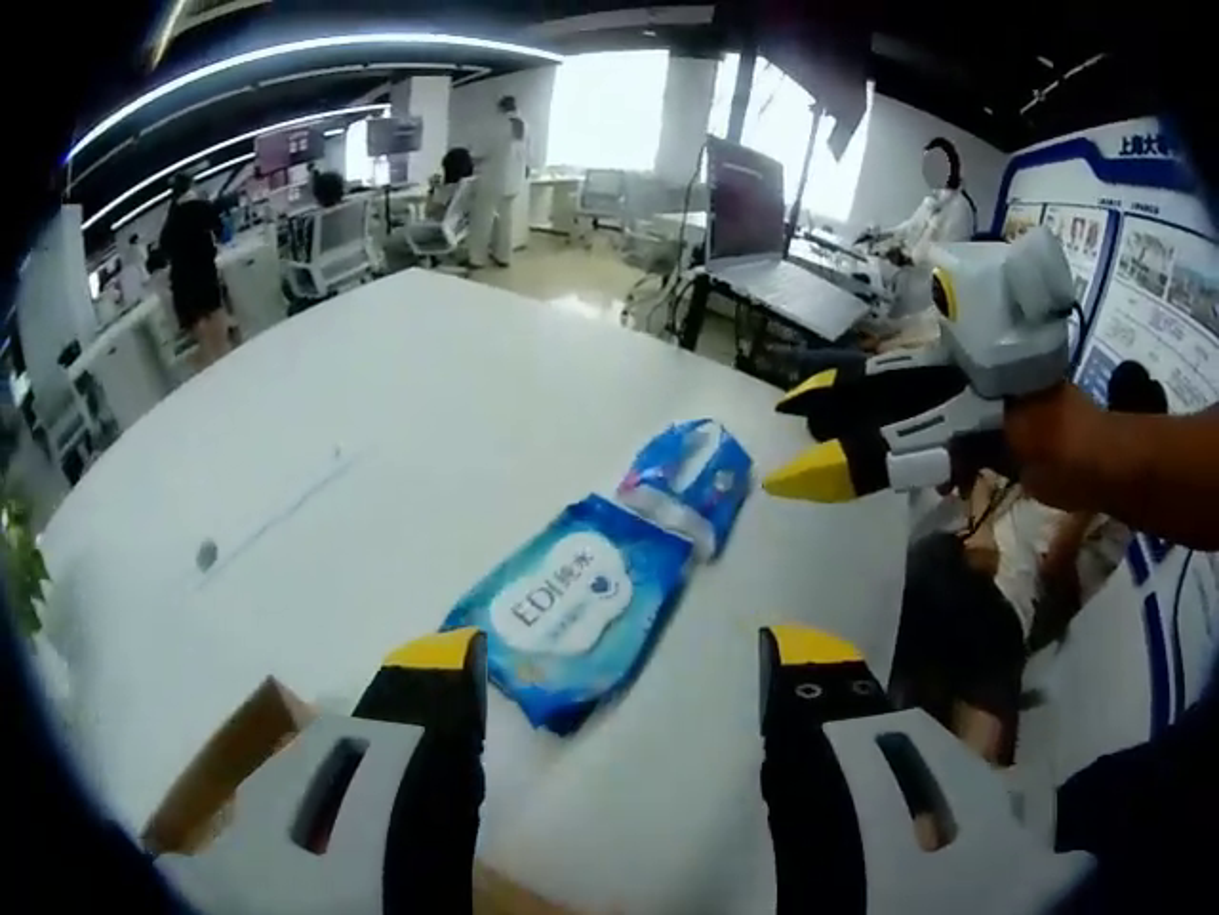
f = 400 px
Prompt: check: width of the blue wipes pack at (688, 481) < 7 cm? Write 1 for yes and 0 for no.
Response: 0

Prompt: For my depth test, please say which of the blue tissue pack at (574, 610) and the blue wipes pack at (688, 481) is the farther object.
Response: the blue wipes pack

